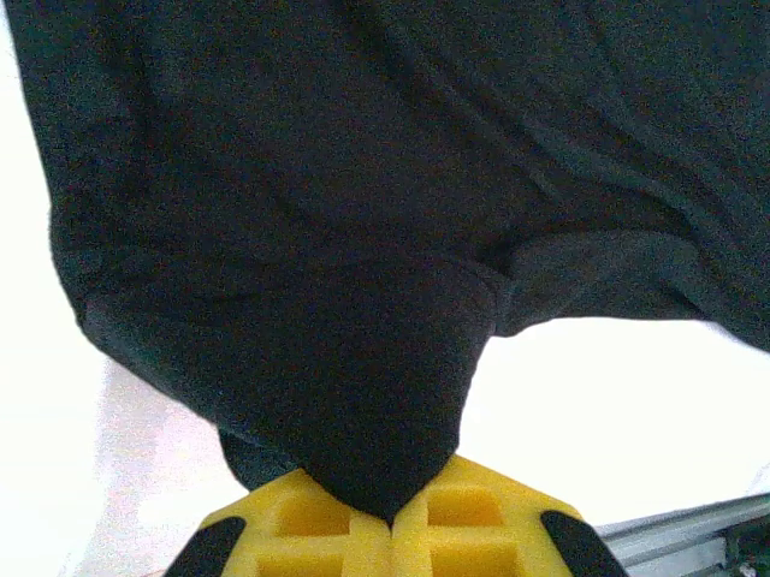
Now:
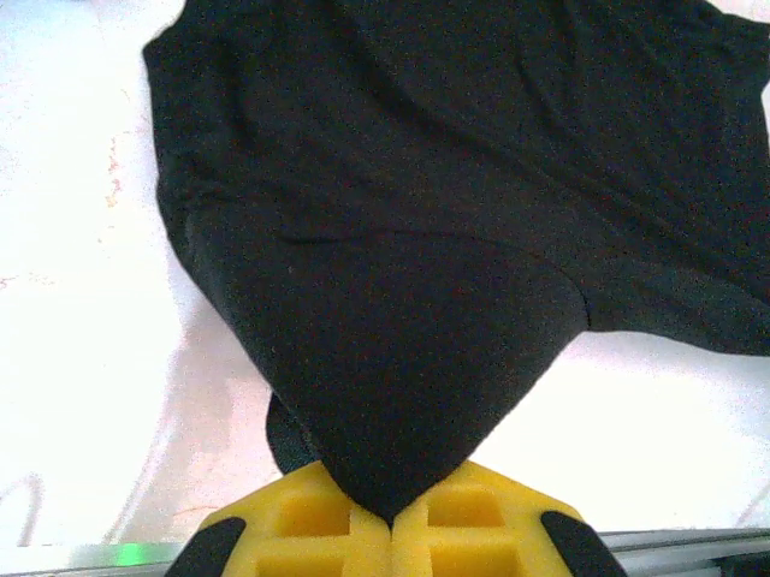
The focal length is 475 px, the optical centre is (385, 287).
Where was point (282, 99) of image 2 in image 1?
[215, 30]
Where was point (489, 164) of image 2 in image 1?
[493, 111]
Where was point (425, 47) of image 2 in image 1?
out of view
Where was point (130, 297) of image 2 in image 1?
[24, 326]
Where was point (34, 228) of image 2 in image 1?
out of view
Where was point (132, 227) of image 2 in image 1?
[15, 229]
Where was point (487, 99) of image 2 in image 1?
[491, 22]
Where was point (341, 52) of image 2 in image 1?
out of view
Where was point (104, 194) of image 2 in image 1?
out of view
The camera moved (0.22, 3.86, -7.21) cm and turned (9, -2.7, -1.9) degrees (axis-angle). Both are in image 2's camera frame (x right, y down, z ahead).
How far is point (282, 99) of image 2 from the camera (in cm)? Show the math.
In image 1: (215, 30)
Lens distortion: small
With the camera's turn undone = (215, 30) rotated by (-9, 2.7, 1.9) degrees = (257, 118)
Disparity in x = 257 - 282 = -25 px
Pixels from centre = 257 - 385 = -128 px
Depth = (focal length · move right - pixels from centre · move ahead) / disparity = (475 · 0.22 - (-128) · (-7.21)) / (-25) = (104.5 - 922.88) / (-25) = -818.38 / (-25) = 32.7 cm
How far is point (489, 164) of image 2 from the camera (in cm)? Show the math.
In image 1: (493, 111)
Lens distortion: small
With the camera's turn undone = (493, 111) rotated by (-9, 2.7, 1.9) degrees = (516, 194)
Disparity in y = 194 - 164 = 30 px
Pixels from centre = 194 - 287 = -93 px
Depth = (focal length · move down - pixels from centre · move ahead) / disparity = (475 · 3.86 - (-93) · (-7.21)) / 30 = (1833.5 - 670.53) / 30 = 1162.97 / 30 = 38.8 cm
